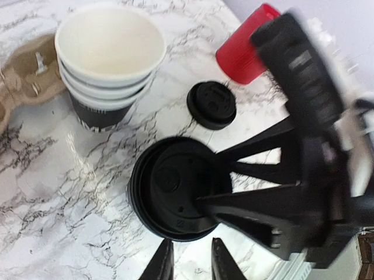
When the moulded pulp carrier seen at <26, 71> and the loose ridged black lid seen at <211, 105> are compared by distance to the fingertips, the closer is the loose ridged black lid.
